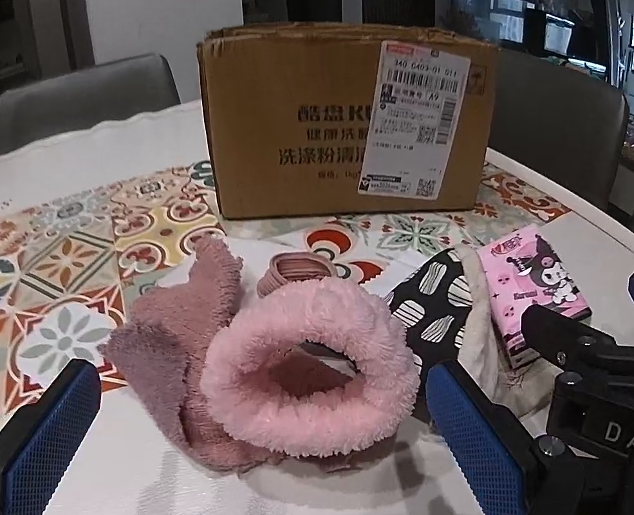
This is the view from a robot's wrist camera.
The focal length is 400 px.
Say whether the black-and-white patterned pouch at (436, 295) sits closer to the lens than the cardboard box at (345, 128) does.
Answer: Yes.
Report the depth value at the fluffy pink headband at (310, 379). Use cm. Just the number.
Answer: 17.9
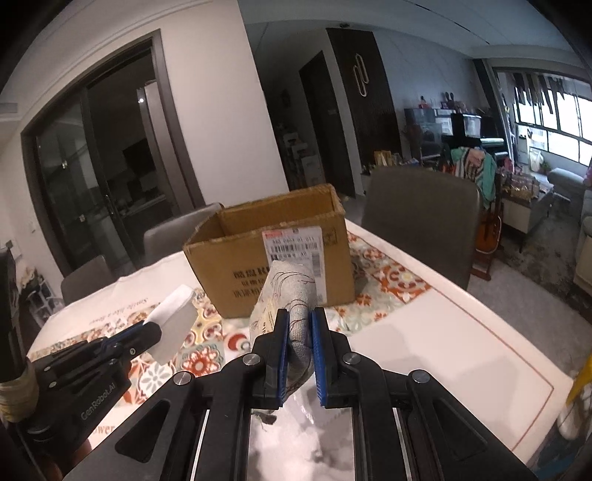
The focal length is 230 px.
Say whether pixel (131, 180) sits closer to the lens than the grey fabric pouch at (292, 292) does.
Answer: No.
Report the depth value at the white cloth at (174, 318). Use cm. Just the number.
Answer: 17.0
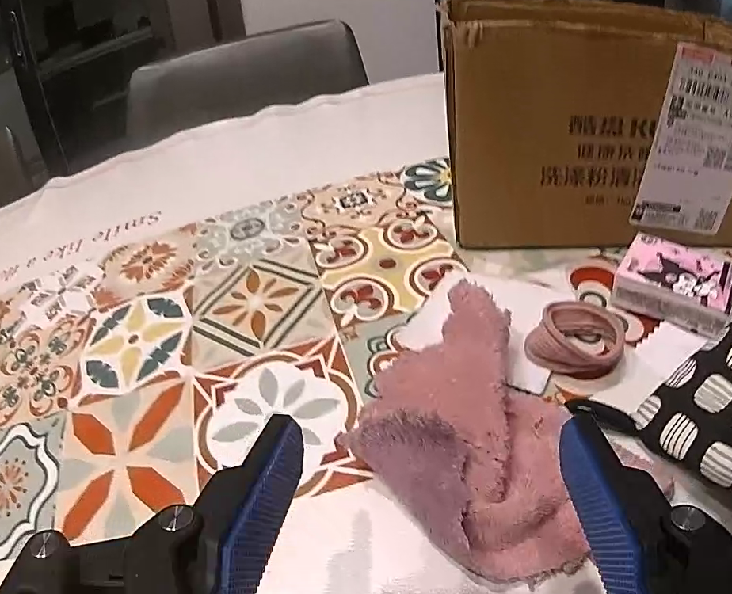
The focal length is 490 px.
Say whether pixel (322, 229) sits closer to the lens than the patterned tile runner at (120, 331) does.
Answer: No.
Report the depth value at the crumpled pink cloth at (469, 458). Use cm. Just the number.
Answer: 17.3
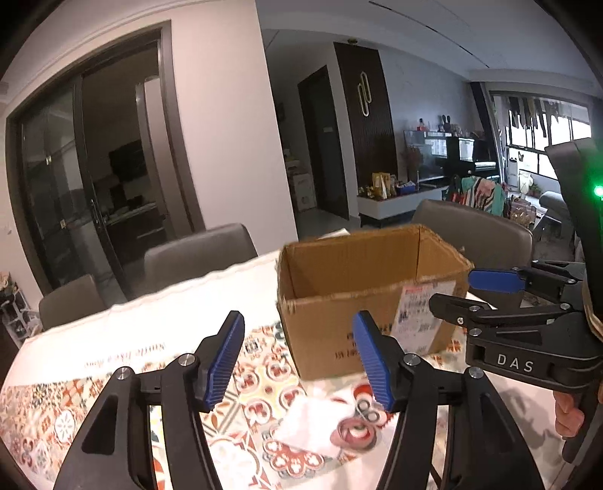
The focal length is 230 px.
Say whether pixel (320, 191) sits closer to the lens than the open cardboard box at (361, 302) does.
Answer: No.
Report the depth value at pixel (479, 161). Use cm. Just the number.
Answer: 271.1
